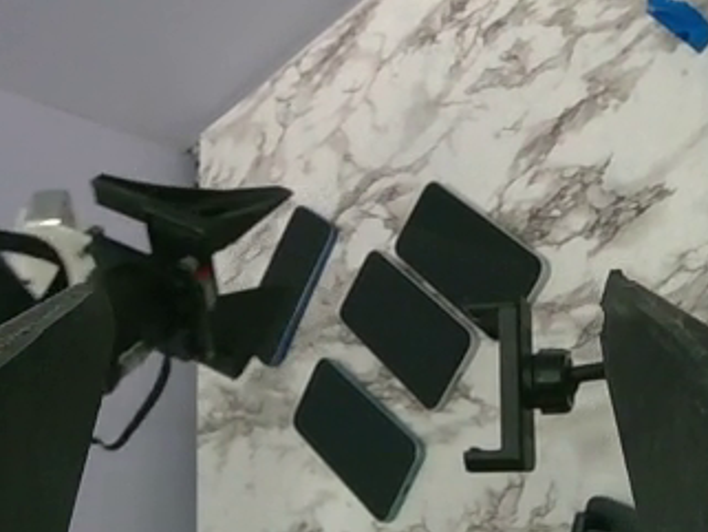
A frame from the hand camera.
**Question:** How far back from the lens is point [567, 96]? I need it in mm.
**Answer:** approx. 629 millimeters

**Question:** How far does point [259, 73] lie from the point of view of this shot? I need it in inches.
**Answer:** approx. 37.8 inches

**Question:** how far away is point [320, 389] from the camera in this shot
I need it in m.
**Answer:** approx. 0.759 meters

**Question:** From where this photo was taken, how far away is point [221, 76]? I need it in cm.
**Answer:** approx. 95.5 centimeters

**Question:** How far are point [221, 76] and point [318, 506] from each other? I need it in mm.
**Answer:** approx. 478 millimeters

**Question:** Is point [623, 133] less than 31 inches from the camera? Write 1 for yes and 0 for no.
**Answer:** 1

